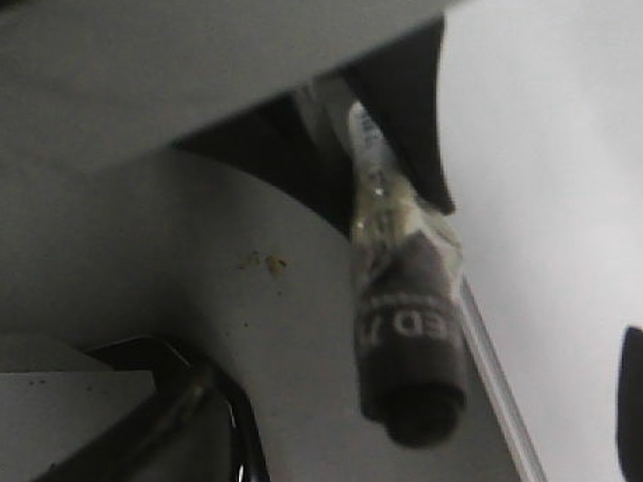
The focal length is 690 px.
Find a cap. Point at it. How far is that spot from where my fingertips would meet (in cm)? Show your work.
Where the fingertips would meet: at (431, 410), depth ≈ 11.7 cm
Cap: at (424, 419), depth ≈ 11.9 cm
Forward = object depth - fingertip depth = 11.9 - 11.7 = 0.2 cm
Right of the fingertips ≈ -0.1 cm
Down from the fingertips ≈ 0.2 cm
Distance = sqrt(forward^2 + right^2 + down^2) = sqrt(0.2^2 + (-0.1)^2 + 0.2^2) = 0.3 cm
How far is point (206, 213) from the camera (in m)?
1.17
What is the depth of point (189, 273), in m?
1.12
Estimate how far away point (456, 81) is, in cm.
43.7
